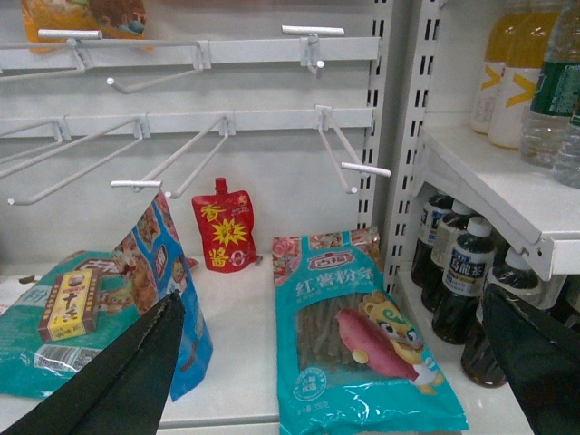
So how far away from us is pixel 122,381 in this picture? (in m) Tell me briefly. The range from the camera to pixel 122,381 is 0.069 m.
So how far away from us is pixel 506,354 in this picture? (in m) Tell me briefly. The range from the camera to pixel 506,354 is 0.092 m.
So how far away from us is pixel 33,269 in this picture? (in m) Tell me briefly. The range from the camera to pixel 33,269 is 0.683 m.
